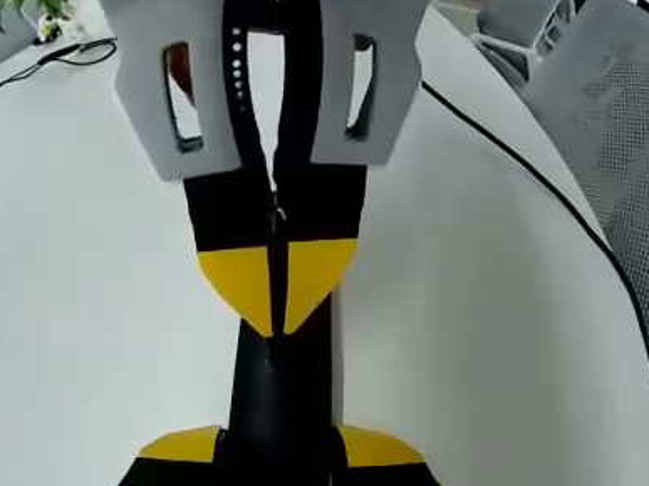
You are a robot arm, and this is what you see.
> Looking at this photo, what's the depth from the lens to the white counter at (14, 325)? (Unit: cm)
About 14.7 centimetres from the camera.
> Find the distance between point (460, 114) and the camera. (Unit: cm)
About 26.8 centimetres from the camera.
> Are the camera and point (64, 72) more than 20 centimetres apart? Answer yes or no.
Yes
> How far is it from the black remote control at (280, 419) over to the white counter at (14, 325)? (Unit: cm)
Roughly 17.0 centimetres.
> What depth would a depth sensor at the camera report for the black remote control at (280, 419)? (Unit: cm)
I'd say 12.6 centimetres.
